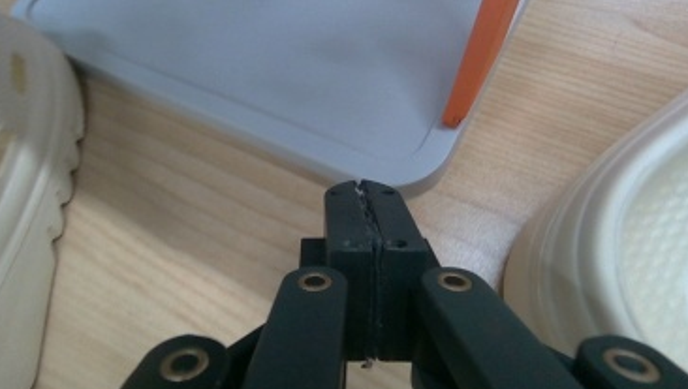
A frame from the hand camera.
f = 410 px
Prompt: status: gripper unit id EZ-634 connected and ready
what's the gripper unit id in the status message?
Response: the gripper unit id is EZ-634.

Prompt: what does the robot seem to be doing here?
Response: handling things on a table

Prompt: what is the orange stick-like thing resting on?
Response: the orange stick-like thing is on the grey tray or board.

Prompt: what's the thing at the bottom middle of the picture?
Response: a black robot gripper

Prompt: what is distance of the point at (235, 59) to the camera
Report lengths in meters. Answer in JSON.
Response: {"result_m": 0.176}

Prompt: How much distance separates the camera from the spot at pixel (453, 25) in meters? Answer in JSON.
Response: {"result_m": 0.166}

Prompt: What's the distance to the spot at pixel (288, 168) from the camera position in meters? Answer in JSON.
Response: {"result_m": 0.159}

